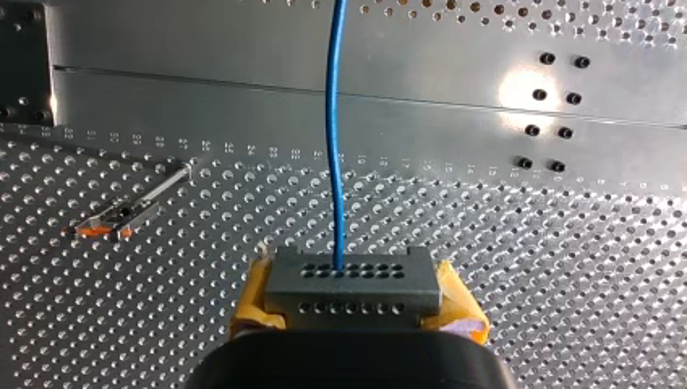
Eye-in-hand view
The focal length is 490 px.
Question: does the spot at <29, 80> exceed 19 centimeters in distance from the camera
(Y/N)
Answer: Y

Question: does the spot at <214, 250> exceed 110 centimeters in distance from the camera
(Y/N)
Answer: N

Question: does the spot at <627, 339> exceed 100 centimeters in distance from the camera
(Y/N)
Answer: N

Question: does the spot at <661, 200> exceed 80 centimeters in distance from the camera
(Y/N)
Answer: N

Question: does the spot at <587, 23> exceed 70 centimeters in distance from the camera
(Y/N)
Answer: N

